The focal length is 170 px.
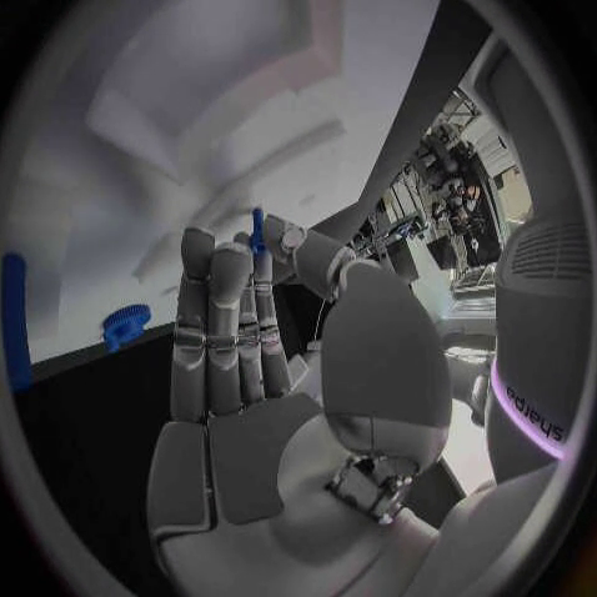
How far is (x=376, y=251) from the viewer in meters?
1.159

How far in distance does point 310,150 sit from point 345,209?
0.560 ft

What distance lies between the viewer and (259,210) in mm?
114

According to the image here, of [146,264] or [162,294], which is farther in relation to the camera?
[162,294]

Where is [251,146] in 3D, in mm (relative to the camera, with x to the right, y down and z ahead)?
(-24, -62, 70)

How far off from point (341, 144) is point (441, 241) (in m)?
3.046

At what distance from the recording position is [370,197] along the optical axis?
0.821 ft

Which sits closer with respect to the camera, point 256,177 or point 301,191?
point 256,177

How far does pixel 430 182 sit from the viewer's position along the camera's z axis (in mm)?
1403

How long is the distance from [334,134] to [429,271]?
3.447m

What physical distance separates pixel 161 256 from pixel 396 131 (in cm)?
21.8

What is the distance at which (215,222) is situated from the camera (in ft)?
0.354

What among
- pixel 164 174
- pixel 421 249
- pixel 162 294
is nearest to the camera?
pixel 164 174

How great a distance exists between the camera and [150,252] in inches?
3.60

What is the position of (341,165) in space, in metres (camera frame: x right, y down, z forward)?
(0.037, -0.091, 0.124)

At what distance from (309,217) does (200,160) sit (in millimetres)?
154

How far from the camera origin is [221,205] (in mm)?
96

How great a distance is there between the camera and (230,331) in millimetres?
82

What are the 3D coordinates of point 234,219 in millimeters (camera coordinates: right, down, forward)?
(-49, -48, 116)

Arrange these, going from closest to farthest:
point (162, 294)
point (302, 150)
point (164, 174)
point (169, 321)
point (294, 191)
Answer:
point (164, 174) → point (302, 150) → point (294, 191) → point (162, 294) → point (169, 321)

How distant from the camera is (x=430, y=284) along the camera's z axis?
2.583 metres
